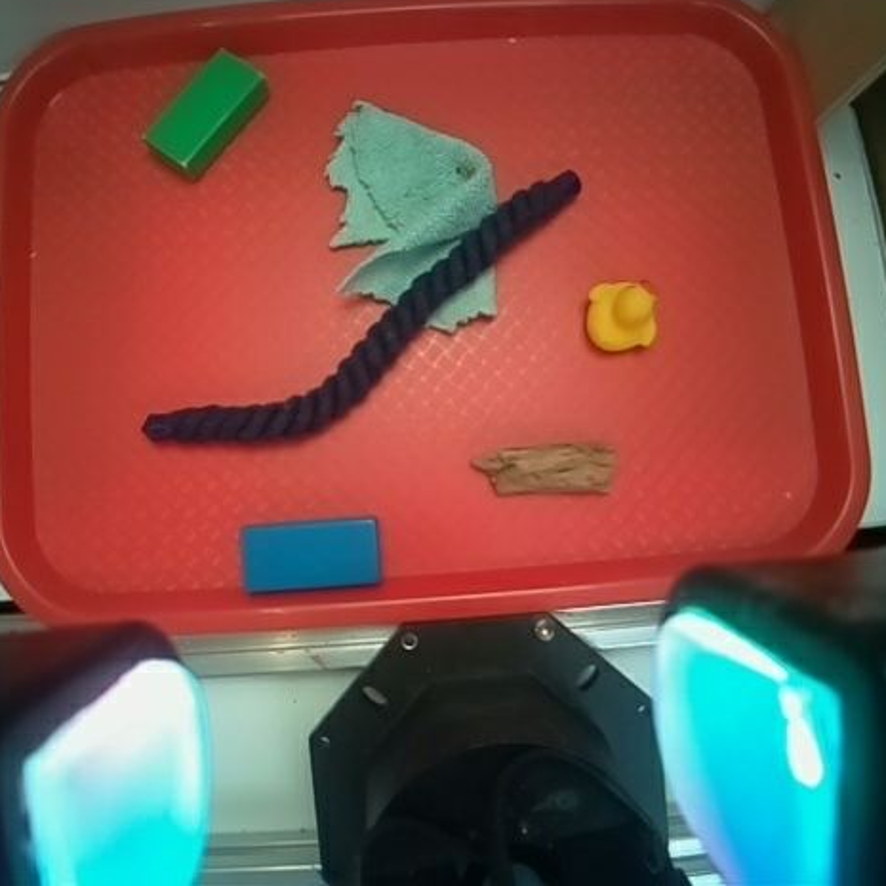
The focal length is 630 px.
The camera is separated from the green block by 284 mm.
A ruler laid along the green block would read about 59 mm.
